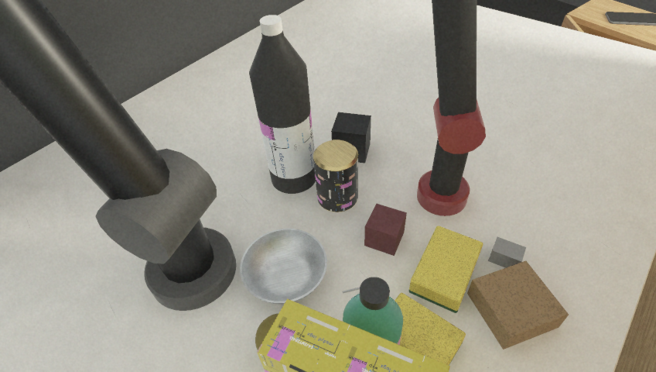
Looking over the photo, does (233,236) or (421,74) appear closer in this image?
(233,236)

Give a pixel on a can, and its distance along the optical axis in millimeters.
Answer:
(336,175), 683 millimeters

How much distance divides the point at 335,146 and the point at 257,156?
21.8 centimetres

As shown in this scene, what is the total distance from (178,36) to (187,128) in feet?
0.906

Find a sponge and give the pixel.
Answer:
[445,268]

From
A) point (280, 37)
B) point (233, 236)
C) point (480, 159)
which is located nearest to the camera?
point (280, 37)

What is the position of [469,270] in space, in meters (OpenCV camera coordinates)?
(0.206, 0.122, 0.624)

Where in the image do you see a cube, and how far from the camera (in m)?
[384,229], 0.661 m

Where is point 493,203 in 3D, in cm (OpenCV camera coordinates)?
(29.2, 3.1, 75.1)

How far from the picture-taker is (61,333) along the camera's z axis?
623 mm

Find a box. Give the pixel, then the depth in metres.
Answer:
(353,132), 0.789 metres

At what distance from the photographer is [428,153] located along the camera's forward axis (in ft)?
2.774

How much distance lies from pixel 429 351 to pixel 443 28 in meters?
0.404

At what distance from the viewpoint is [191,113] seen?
38.33 inches

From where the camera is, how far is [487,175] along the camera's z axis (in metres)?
0.798

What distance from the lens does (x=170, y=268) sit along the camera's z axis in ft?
1.976

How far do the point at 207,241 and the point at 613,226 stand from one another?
0.654 meters

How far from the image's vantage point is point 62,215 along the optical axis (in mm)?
781

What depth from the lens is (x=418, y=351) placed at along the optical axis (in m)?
0.552

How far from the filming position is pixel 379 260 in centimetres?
68.2

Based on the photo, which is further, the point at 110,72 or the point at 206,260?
the point at 110,72
